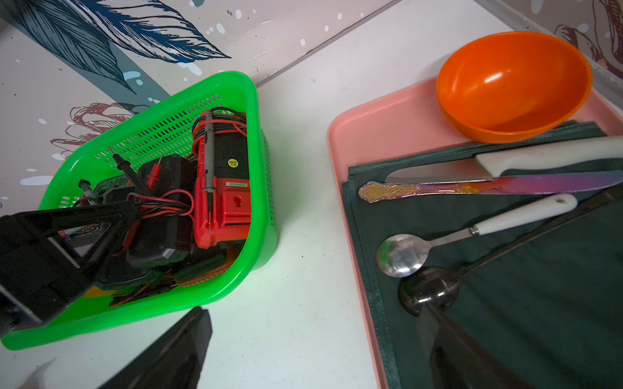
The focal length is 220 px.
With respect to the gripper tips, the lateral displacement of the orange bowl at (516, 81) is 8.0 in to the right.
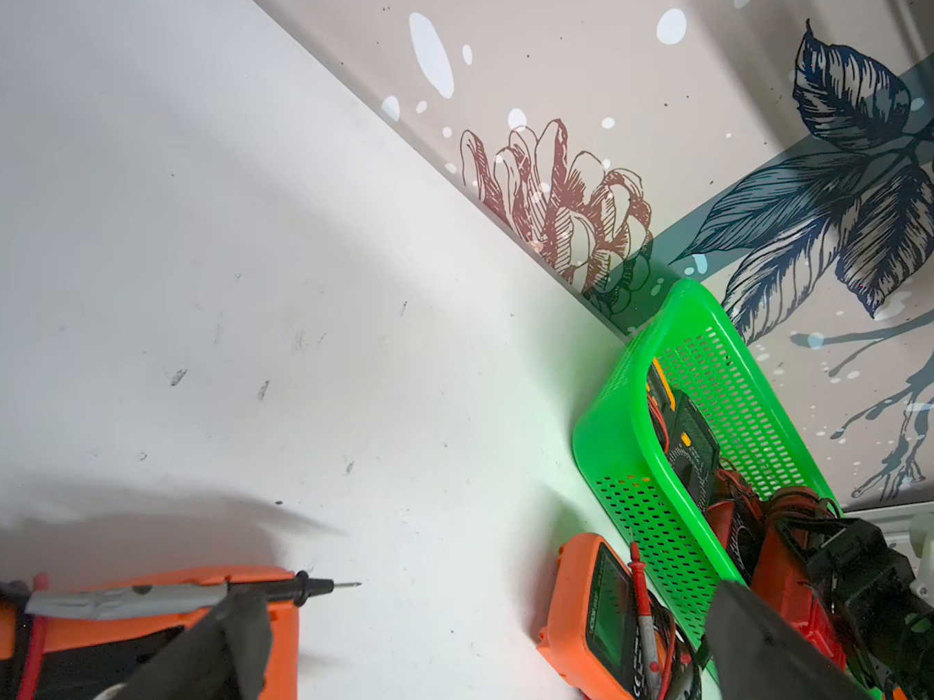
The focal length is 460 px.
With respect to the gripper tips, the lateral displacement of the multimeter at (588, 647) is 2.3 in to the right.
